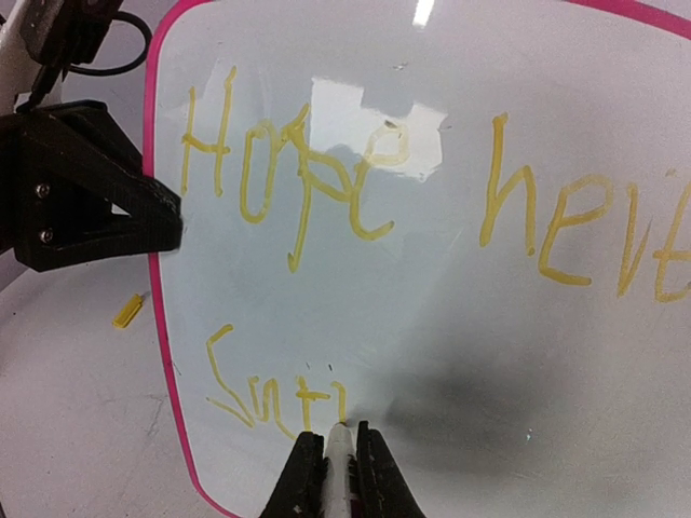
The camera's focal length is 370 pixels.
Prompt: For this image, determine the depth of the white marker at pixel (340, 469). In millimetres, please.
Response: The white marker at pixel (340, 469) is at a depth of 77 mm.

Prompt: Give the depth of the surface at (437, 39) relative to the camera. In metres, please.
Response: In camera coordinates, the surface at (437, 39) has a depth of 0.09 m.

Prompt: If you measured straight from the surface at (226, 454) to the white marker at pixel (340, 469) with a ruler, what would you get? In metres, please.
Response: The actual distance between the surface at (226, 454) and the white marker at pixel (340, 469) is close to 0.13 m.

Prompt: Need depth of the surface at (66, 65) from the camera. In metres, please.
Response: From the viewpoint of this photo, the surface at (66, 65) is 0.12 m away.

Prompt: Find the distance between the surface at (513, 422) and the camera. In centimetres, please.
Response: The surface at (513, 422) appears at a camera distance of 12 cm.

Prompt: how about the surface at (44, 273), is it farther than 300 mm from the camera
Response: yes

